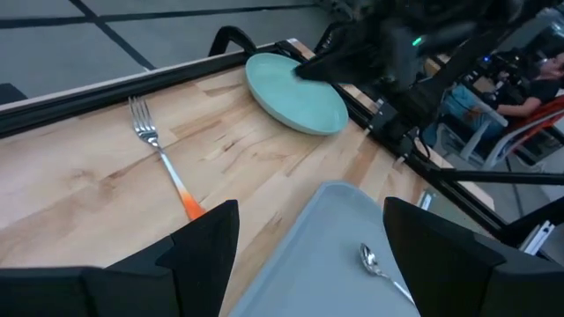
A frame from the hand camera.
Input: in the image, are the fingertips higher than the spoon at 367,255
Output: yes
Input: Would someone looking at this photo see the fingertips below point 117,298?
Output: no
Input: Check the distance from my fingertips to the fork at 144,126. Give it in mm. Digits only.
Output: 365
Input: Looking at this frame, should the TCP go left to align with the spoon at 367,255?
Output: no
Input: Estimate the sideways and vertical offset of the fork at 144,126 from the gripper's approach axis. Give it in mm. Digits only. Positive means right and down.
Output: (-210, 35)
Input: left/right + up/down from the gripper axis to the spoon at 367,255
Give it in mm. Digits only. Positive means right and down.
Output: (116, 233)
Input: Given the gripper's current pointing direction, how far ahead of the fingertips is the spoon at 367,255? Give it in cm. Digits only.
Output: 27.0
